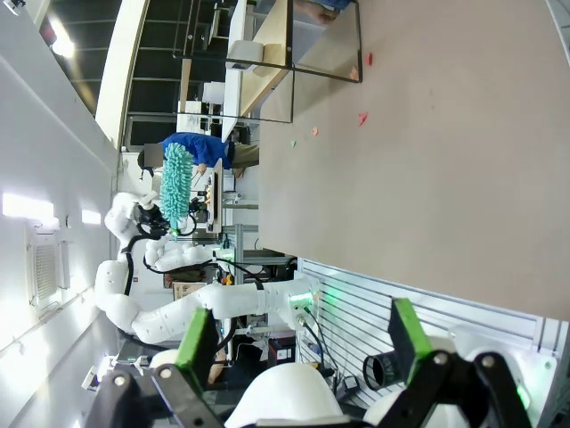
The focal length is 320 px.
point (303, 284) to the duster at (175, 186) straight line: 56 cm
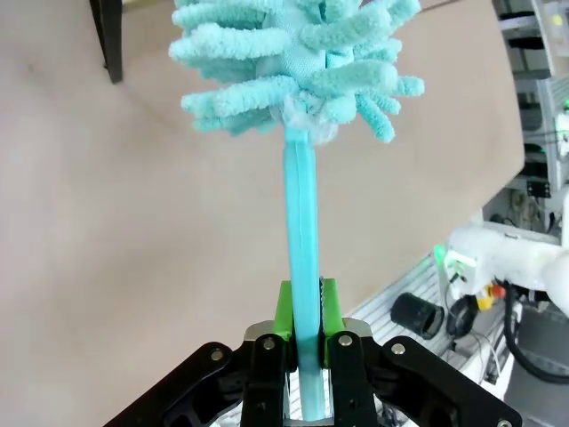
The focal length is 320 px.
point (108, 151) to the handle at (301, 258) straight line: 25 cm
